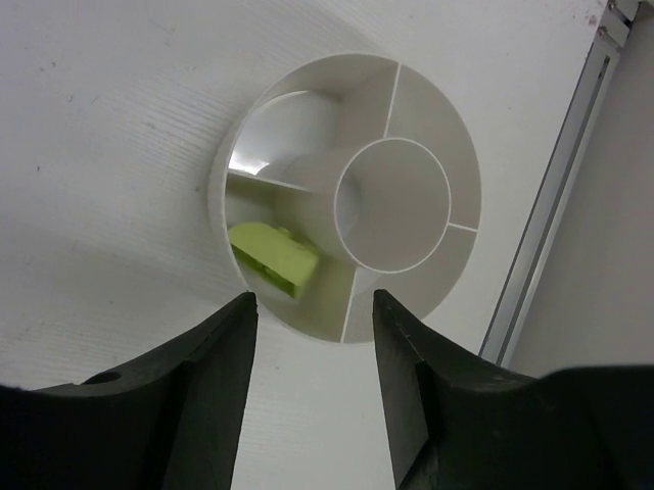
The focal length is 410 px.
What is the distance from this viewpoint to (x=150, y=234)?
25.4 centimetres

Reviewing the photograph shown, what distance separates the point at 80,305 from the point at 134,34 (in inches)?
6.53

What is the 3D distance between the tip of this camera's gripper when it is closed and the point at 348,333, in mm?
69

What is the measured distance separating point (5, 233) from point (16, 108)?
0.227ft

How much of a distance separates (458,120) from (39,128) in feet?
0.765

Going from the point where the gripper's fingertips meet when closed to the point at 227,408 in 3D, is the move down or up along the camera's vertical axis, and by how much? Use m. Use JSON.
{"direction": "down", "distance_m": 0.022}

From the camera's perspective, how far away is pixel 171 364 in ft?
0.267

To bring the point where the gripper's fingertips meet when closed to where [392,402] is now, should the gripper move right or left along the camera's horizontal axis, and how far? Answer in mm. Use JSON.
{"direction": "right", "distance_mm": 22}

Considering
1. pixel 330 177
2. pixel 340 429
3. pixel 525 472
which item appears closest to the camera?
pixel 525 472

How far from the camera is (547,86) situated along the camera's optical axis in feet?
1.216

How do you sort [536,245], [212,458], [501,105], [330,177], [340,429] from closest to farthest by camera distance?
[212,458] → [330,177] → [340,429] → [501,105] → [536,245]

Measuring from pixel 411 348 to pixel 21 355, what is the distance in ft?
0.818

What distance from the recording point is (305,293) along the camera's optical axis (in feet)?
0.687

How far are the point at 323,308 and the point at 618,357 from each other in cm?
30.6

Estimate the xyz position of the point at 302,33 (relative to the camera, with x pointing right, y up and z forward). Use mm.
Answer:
(-18, 147, 275)

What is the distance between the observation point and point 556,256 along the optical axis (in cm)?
42.4

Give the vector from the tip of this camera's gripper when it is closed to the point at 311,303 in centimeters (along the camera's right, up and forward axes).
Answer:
(-0.4, -1.0, 6.1)

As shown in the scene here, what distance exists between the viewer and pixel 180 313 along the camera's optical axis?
26.7 centimetres

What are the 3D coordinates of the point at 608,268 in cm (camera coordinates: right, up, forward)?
(27.1, -2.0, 38.8)

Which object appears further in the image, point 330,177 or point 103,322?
point 103,322

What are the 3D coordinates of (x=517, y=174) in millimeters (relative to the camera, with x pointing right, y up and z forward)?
(173, 68, 369)

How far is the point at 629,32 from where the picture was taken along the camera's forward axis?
43.3cm

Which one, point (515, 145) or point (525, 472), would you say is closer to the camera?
point (525, 472)

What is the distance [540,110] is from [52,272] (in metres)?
0.408

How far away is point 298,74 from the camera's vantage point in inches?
7.63

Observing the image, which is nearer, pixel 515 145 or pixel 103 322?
pixel 103 322

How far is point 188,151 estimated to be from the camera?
0.256m
